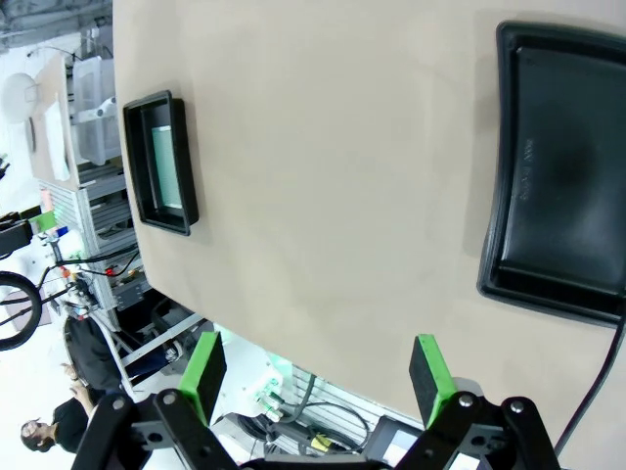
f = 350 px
1. The spot at column 600, row 367 is how far from the camera?
A: 61 mm
B: 32 mm
C: 214 mm
D: 114 mm
C
2. Distance, the spot at column 442, row 349 to the spot at column 336, row 324?
A: 120 mm
B: 174 mm
A
3. Work out how much farther the spot at column 260, row 339 lies from the camera than the spot at column 454, row 95 does.
A: 250 mm
B: 114 mm
C: 546 mm
A
4. Estimate the distance between the camera and the spot at column 537, row 324.
A: 144 mm
B: 411 mm
C: 243 mm
D: 696 mm
C
5. More than 800 mm between the camera and the spot at column 176, row 70?
A: Yes
B: No
B
